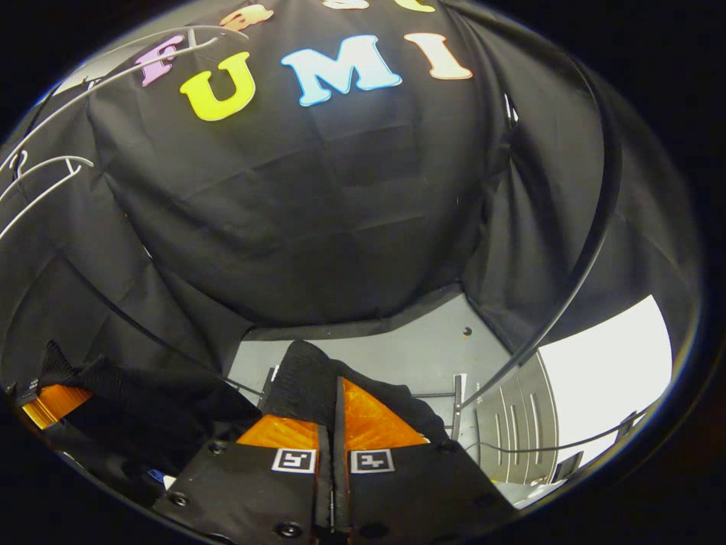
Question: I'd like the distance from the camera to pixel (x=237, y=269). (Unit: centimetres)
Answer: 88.8 cm.

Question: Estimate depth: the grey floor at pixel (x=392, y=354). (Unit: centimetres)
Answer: 89.7 cm.

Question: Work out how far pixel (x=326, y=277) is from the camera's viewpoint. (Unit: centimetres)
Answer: 92.9 cm.

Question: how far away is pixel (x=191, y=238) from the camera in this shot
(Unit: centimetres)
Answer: 79.3 cm.

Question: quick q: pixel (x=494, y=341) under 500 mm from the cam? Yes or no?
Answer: No.

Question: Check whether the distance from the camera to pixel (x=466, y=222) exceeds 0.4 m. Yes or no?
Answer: Yes.

